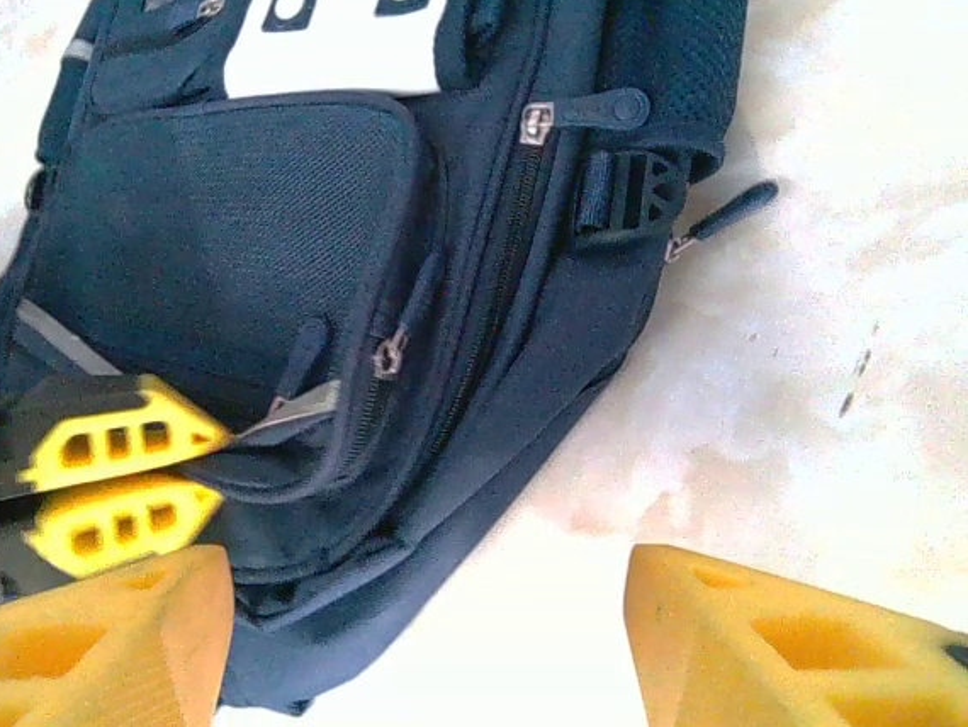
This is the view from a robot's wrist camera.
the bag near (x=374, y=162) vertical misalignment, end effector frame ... 2.3 centimeters up
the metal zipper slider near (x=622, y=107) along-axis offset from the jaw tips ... 14.7 centimeters
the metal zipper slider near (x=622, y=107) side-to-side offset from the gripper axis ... 6.1 centimeters right
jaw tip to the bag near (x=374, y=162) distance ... 16.7 centimeters
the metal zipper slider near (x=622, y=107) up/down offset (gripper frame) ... 4.4 centimeters up
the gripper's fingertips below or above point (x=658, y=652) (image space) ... above
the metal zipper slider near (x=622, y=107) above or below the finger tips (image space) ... above
